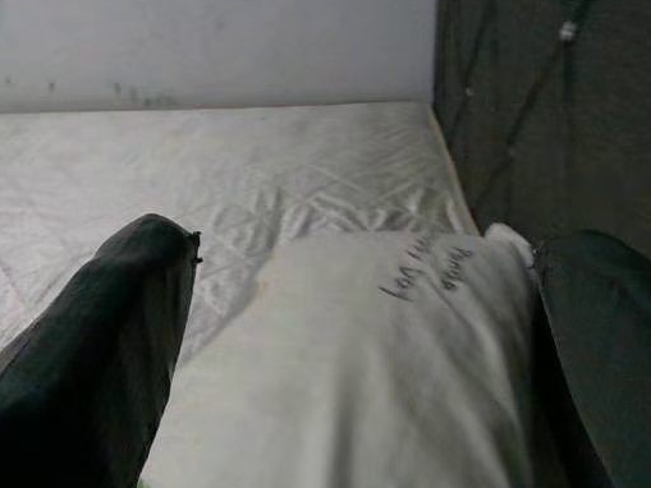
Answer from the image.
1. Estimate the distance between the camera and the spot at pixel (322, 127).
Approximately 1.190m.
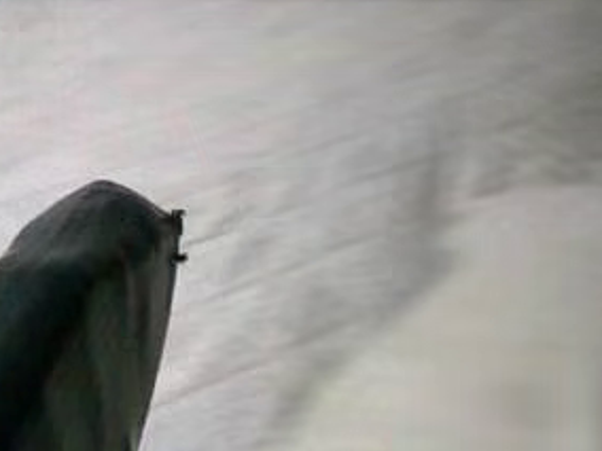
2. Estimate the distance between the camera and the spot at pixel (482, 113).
Approximately 0.992m.
